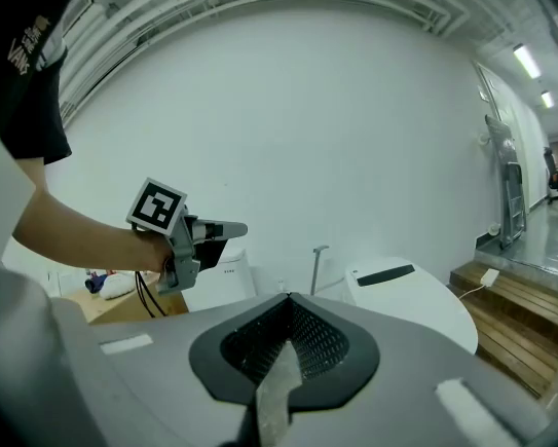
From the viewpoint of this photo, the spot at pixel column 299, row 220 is 31 in away.
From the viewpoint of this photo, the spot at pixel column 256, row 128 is 29 in away.
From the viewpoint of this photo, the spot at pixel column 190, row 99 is 29 in away.
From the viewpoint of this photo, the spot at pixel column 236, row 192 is 31 in away.
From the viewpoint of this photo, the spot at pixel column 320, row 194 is 30 in away.
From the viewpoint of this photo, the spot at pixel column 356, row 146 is 28 in away.
